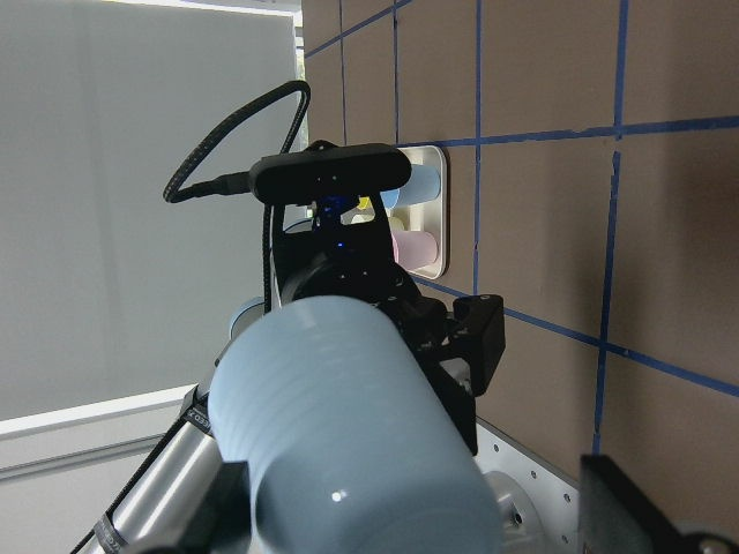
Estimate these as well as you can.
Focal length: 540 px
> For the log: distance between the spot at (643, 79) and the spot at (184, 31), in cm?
178.9 cm
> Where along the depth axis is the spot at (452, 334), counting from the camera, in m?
0.332 m
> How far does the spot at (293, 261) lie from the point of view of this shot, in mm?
323 mm
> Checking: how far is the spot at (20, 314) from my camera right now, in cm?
183.6 cm
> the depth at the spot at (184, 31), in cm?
189.6 cm
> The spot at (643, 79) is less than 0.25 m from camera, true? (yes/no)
No
